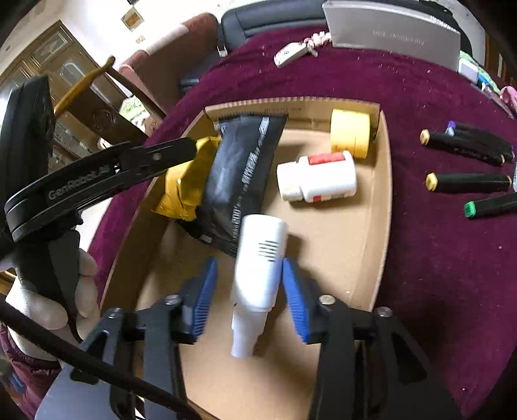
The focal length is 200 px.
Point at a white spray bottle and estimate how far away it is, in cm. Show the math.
Pixel: (258, 262)
Edges: (233, 283), (278, 291)
Apparent size = √((278 − 233)² + (291 − 283)²) = 46 px
Real size ≈ 2.8 cm
Depth = focal length × real size / apparent size = 200 × 2.8 / 46 = 12.2 cm
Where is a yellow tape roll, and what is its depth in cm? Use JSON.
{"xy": [351, 132], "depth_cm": 12.9}
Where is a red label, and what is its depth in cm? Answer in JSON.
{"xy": [326, 158], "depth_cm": 12.5}
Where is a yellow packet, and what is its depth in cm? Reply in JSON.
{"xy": [184, 187], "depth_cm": 15.0}
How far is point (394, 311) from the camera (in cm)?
9.6
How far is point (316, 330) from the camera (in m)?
0.064
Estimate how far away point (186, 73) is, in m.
1.075
